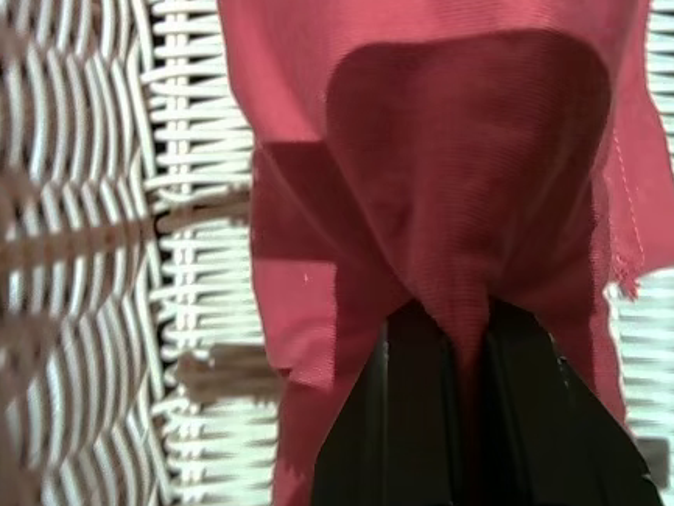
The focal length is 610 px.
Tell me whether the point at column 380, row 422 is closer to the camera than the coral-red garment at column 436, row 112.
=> yes
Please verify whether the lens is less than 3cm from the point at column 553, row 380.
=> no
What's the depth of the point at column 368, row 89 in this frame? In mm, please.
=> That's 108mm.
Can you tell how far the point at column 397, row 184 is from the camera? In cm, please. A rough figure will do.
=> Around 11cm.
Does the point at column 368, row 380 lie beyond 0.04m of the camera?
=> yes
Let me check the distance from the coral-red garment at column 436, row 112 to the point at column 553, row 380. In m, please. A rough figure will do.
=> It's about 0.05m.
